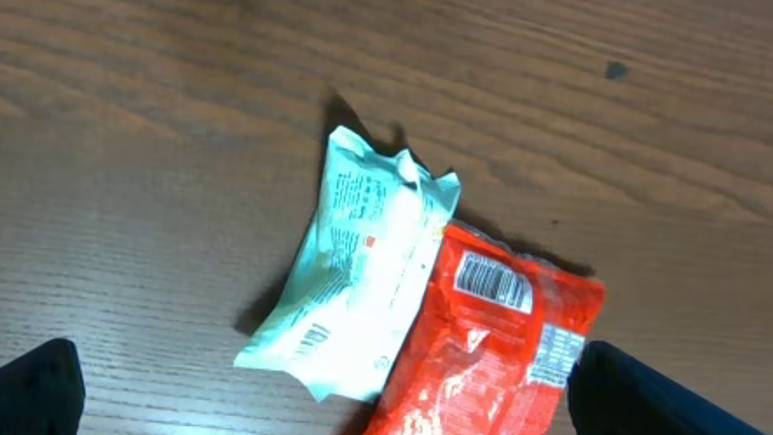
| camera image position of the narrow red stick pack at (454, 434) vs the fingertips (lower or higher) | lower |
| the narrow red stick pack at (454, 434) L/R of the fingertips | right |
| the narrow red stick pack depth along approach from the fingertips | 130 mm |
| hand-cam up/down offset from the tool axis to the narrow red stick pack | 176 mm down |
